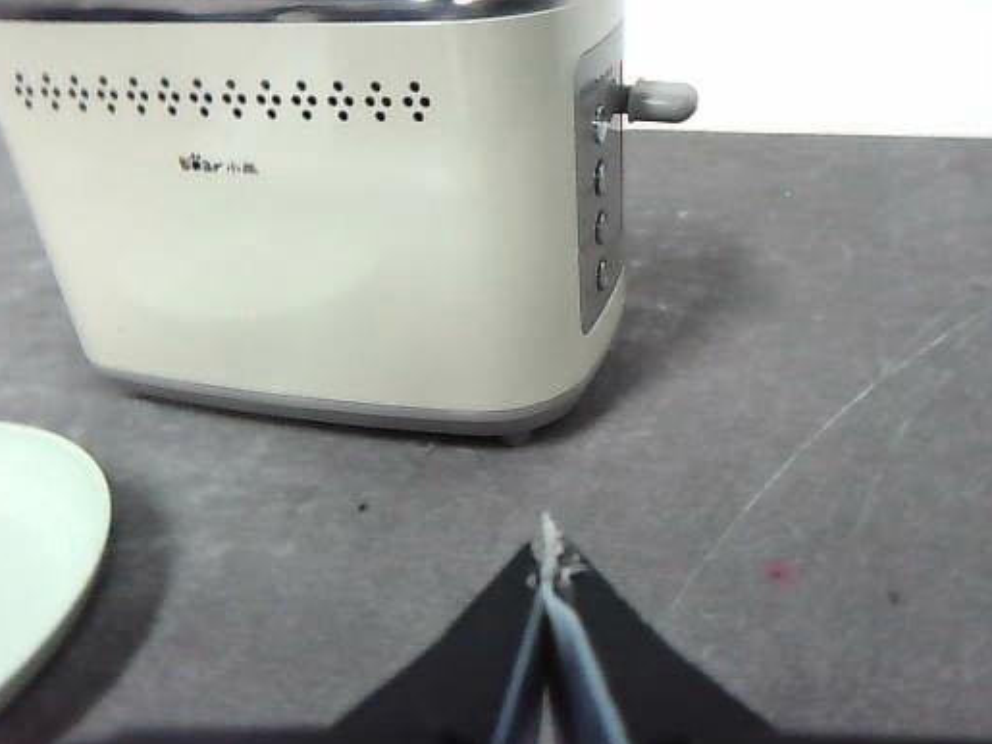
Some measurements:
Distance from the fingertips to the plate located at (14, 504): 11.3 in.
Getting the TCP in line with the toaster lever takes 1.7 in to the right and 2.2 in up.
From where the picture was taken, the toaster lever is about 13.9 in away.
